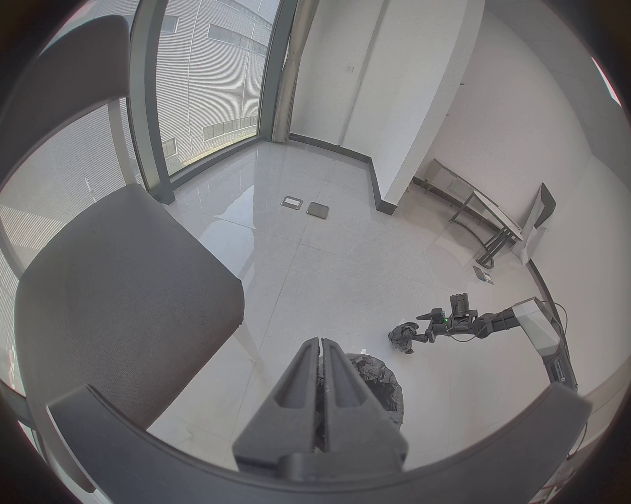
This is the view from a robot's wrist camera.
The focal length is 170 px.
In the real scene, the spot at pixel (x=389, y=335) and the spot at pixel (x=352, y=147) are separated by 222.2 centimeters, point to point.
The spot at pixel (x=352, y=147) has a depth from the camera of 198.7 centimeters.
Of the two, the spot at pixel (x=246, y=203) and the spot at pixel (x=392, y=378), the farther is the spot at pixel (x=246, y=203).
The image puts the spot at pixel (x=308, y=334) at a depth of 55.3 centimeters.
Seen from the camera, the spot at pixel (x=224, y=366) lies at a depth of 41.5 centimeters.
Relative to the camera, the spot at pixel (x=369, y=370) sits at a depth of 30.2 centimeters.
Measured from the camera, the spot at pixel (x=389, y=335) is 59.7 centimeters away.
